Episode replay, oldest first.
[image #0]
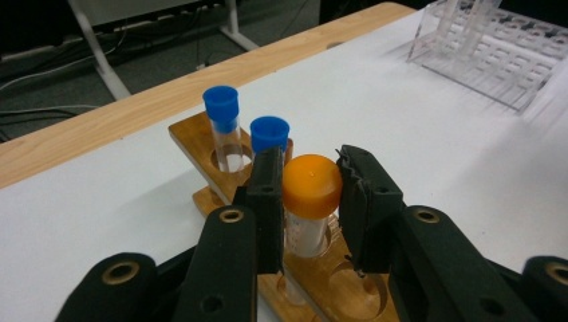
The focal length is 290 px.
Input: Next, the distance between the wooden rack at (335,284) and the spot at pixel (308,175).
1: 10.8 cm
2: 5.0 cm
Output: 2
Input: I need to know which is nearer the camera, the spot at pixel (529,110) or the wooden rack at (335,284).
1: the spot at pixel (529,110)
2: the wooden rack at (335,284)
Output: 2
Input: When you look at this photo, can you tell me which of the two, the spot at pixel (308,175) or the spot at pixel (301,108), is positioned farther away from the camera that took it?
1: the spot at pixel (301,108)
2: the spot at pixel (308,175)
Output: 1
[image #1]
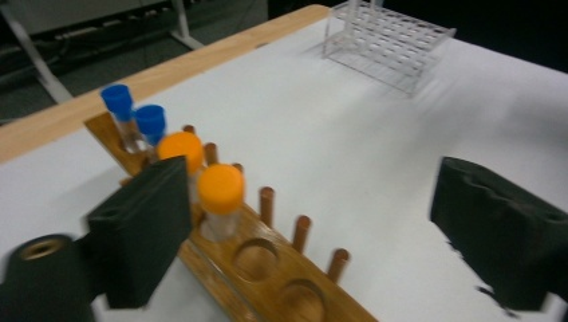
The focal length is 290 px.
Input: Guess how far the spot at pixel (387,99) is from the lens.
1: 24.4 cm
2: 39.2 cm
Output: 2
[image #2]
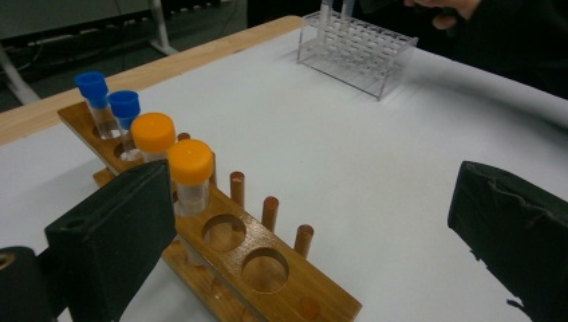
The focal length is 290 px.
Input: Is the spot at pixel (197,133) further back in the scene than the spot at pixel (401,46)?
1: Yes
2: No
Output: 2
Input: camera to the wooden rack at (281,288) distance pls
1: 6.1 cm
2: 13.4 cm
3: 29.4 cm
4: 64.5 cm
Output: 2
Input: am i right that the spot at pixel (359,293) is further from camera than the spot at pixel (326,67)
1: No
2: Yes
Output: 1
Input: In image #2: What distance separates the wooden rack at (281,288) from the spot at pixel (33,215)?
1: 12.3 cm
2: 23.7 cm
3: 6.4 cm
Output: 2
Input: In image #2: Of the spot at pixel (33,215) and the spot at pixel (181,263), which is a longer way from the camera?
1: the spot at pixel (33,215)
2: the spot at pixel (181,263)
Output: 1
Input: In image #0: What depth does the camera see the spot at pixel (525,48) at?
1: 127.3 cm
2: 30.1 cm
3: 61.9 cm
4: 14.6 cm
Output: 2
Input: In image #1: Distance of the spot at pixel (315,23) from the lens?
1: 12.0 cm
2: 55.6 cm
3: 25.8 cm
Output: 2
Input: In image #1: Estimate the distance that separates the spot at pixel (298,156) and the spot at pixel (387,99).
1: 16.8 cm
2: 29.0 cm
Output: 1
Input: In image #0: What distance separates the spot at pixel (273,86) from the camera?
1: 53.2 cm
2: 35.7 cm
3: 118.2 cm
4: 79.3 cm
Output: 2
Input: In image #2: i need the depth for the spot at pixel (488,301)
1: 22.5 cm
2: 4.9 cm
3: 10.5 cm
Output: 1
